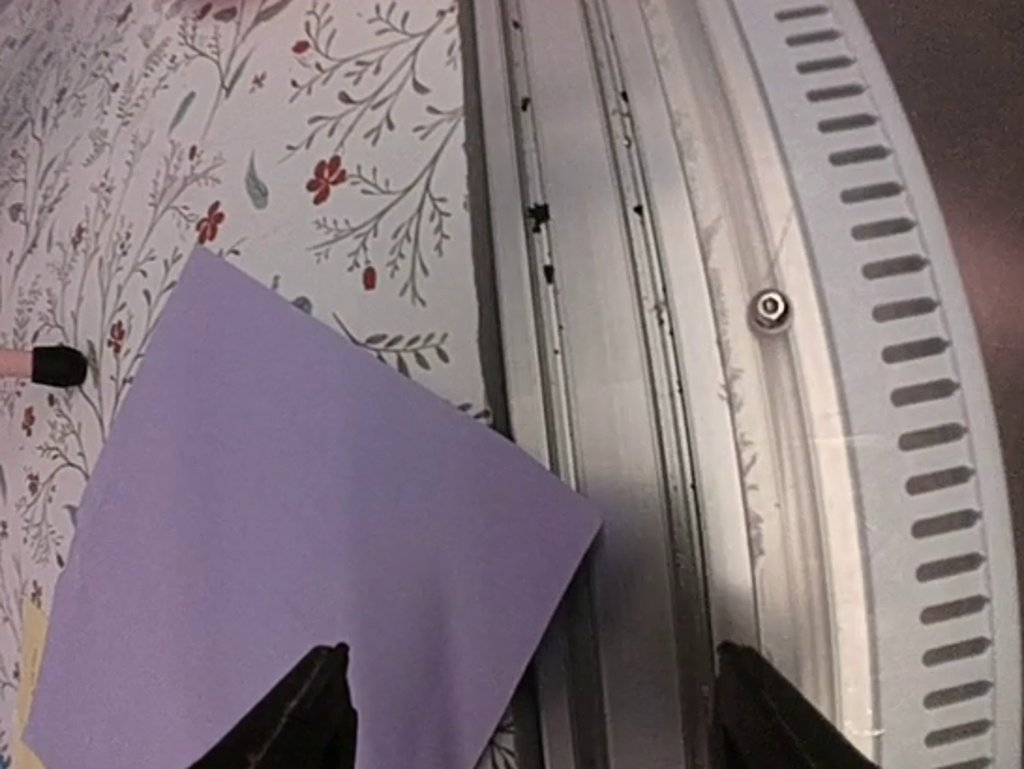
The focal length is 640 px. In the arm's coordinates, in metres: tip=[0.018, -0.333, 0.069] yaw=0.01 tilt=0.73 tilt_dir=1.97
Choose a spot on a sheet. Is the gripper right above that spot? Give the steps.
Sheet: pixel (267, 120)
Spot straight below the gripper: (618, 612)
Error right in the picture ≈ -0.141 m
Error up in the picture ≈ 0.181 m
Picture right, in the arm's axes = (cos(yaw), sin(yaw)) = (cos(0.01), sin(0.01)) = (1.000, 0.010)
Picture up, in the arm's axes = (-sin(yaw), cos(yaw)) = (-0.010, 1.000)
Move = error right * picture right + error up * picture up = -0.141 * (1.000, 0.010) + 0.181 * (-0.010, 1.000) = (-0.143, 0.180) m
New position = tip + move = (0.018, -0.333) + (-0.143, 0.180) = (-0.125, -0.153) m
Distance to move = sqrt((-0.143)^2 + 0.180^2) = 0.230 m
Lined up (within 0.02 m)? 0.230 >= 0.02, so no
